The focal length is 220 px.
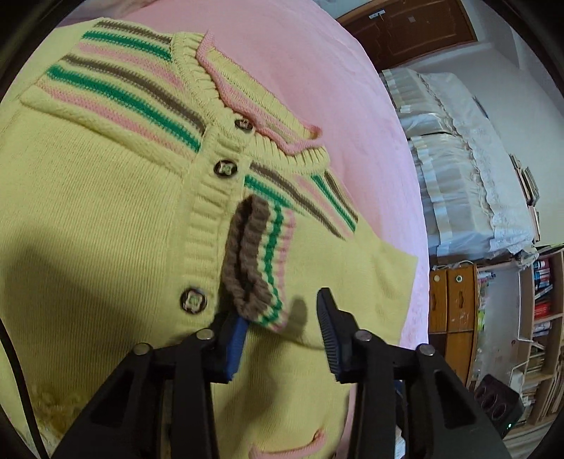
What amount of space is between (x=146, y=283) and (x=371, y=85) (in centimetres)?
72.8

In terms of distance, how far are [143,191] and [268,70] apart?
0.184 metres

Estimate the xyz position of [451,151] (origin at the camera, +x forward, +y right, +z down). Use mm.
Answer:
(863, 958, -490)

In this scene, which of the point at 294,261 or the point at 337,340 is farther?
the point at 294,261

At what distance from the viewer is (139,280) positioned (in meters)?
0.073

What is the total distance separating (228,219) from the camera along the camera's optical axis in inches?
4.19

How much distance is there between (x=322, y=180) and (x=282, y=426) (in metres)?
0.190

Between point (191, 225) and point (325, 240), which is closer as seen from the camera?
point (191, 225)

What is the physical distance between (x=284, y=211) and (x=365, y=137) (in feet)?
0.875

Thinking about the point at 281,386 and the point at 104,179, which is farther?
the point at 281,386

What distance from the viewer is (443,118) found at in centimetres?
93.5

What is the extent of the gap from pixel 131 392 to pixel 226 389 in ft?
0.190

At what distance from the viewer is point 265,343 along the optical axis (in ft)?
0.360

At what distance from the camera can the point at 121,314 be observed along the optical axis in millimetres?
65

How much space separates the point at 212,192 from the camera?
0.102 meters

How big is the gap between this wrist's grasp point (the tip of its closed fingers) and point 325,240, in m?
0.051

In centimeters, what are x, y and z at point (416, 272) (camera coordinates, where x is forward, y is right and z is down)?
(37.1, 27.2, 6.7)

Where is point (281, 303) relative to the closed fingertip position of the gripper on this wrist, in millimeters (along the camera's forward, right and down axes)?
(-16, 0, 0)

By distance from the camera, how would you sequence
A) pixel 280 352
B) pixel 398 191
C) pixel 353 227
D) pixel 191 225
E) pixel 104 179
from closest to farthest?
pixel 104 179 < pixel 191 225 < pixel 280 352 < pixel 353 227 < pixel 398 191

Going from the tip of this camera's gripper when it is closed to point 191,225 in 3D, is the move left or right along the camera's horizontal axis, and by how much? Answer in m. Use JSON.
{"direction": "left", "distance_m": 0.040}

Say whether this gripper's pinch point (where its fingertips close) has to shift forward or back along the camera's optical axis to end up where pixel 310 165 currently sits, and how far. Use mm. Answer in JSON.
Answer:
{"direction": "forward", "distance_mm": 37}

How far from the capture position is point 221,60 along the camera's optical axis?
0.118 metres

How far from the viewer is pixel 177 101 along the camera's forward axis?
91 mm

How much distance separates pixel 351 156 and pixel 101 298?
271 millimetres

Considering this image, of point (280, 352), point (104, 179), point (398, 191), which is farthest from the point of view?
point (398, 191)

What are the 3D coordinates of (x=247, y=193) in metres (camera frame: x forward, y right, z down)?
(0.118, -0.019, -0.026)

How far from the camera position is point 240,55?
150 millimetres
